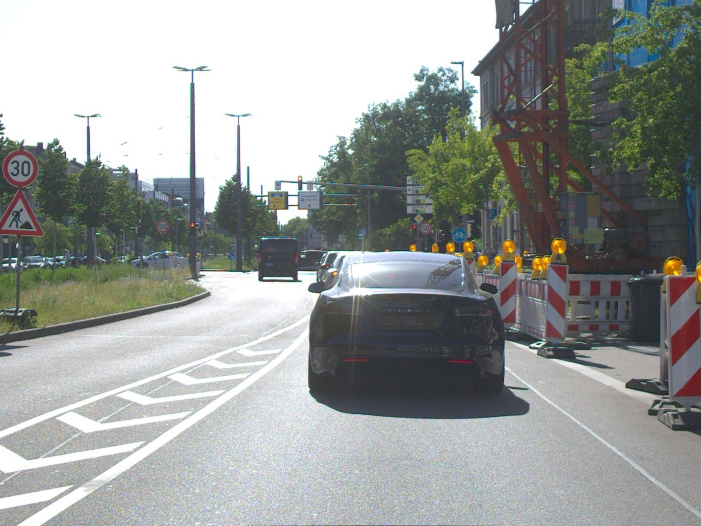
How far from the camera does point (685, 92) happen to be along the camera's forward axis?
2688cm

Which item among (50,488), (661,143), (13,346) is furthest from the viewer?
(661,143)

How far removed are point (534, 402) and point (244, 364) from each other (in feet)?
17.5

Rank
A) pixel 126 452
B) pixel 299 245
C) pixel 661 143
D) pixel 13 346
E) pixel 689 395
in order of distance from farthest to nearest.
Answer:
pixel 299 245 → pixel 661 143 → pixel 13 346 → pixel 689 395 → pixel 126 452

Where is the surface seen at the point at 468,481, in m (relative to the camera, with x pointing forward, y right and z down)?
(9.83, 0.77, 1.42)

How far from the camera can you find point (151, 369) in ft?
59.4

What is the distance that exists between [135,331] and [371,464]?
15823mm

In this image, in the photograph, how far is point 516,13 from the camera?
3124 centimetres

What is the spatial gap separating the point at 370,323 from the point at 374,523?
19.8 feet

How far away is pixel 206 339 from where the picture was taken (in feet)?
77.7

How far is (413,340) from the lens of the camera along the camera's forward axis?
14.2m

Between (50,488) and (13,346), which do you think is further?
(13,346)

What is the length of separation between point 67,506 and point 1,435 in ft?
10.1

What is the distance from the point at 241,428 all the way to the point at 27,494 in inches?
135

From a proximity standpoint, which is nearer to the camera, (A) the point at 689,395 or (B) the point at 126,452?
(B) the point at 126,452

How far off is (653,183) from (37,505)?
2384 cm

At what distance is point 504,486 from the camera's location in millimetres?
9685

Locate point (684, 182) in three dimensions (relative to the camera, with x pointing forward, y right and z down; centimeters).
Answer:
(2762, 616, -147)

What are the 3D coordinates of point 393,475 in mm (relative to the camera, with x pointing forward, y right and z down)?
(10100, 290, 1419)

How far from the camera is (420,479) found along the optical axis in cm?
996

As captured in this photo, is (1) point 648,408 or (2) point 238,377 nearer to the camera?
(1) point 648,408

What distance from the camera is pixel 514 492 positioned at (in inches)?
365

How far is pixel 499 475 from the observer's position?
10090mm
